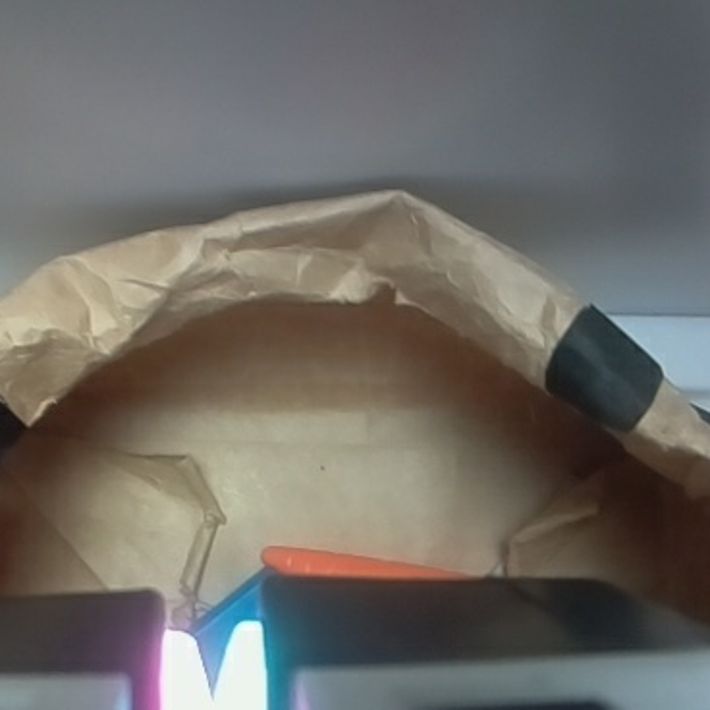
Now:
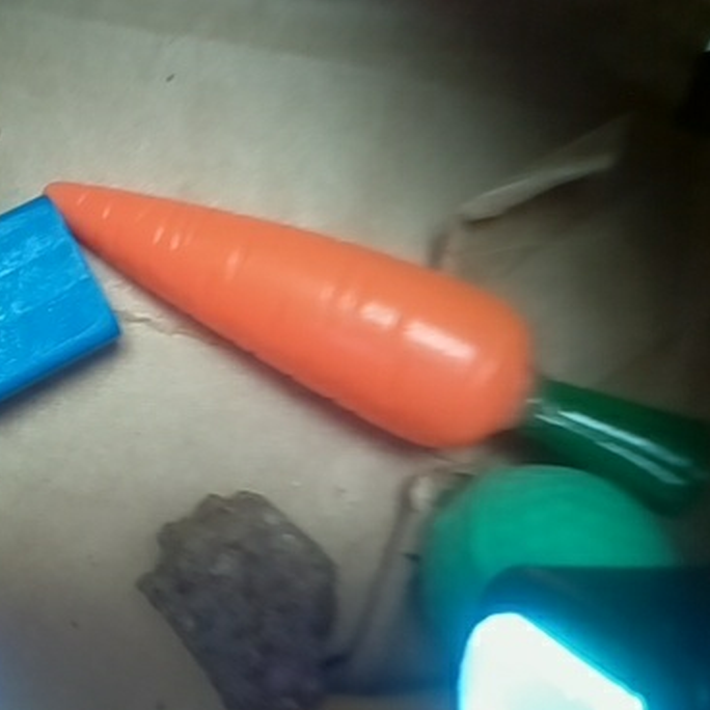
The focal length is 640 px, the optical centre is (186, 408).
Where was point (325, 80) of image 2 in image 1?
[415, 457]
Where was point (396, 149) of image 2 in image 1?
[467, 492]
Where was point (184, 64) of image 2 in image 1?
[328, 460]
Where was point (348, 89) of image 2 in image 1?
[430, 460]
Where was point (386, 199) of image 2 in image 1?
[467, 523]
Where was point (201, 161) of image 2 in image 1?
[350, 518]
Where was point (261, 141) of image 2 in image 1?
[383, 500]
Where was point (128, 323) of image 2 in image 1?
hidden
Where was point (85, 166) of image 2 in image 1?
[281, 531]
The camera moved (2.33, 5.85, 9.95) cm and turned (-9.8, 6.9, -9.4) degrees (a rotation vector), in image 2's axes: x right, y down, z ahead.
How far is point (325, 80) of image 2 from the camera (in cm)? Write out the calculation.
In image 1: (415, 457)
Lens distortion: too large to triangulate
Depth ~ 13.2 cm
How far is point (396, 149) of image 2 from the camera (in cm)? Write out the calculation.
In image 1: (467, 492)
Lens distortion: small
With the camera's turn undone = (467, 492) rotated by (9.8, -6.9, 9.4) degrees = (369, 417)
Parallax in y = 417 - 149 = 268 px
Pixels from centre = 417 - 408 = 9 px
Depth = (focal length * move down - pixels from centre * move ahead) / parallax = (640 * 5.85 - 9 * 9.95) / 268 = (3744 - 89.55) / 268 = 3654.45 / 268 = 13.6 cm
